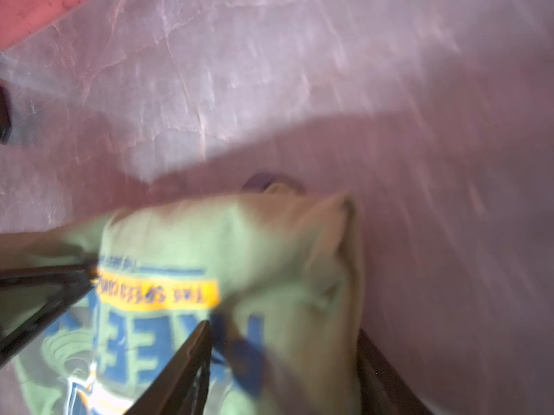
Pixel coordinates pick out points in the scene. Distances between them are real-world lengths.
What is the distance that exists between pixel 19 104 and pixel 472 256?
0.496 m

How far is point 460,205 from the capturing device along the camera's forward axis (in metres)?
0.083

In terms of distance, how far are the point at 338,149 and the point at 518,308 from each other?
0.079 m

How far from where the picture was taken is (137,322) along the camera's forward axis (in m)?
0.114

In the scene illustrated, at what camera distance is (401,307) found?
91mm

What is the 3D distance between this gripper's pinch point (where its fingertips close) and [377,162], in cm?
7.9

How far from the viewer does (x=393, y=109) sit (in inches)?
3.68

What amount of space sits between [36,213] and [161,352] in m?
0.280

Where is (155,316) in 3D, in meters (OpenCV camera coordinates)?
(-0.057, 0.048, 0.109)

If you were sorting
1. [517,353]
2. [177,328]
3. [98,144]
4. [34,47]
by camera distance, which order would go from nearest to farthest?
[517,353] < [177,328] < [98,144] < [34,47]

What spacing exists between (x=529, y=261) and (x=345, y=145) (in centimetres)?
7.0

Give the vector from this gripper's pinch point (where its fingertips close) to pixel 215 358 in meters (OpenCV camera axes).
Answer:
(-0.021, 0.006, -0.004)

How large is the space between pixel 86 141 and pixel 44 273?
128mm

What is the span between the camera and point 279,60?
4.67 inches

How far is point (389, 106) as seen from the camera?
0.094 m

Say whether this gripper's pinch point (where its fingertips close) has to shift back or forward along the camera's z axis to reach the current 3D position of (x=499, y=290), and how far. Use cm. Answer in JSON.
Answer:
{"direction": "back", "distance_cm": 1.7}

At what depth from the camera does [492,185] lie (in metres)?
0.079

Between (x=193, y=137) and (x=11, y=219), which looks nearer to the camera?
(x=193, y=137)

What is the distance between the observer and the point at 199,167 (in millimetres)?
143

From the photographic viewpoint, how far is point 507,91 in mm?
78

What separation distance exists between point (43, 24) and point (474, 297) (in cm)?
47.2

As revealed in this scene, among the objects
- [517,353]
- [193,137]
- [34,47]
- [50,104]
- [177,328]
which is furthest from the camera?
[34,47]

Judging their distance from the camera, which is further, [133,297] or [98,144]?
[98,144]

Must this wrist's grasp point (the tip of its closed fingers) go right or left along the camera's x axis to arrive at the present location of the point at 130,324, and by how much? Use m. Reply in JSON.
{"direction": "left", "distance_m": 0.071}

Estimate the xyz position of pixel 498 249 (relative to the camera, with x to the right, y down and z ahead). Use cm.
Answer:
(7.3, 1.3, 7.8)

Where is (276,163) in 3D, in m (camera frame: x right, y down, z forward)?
(0.000, -0.021, 0.118)

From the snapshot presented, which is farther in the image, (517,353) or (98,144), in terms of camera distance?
(98,144)
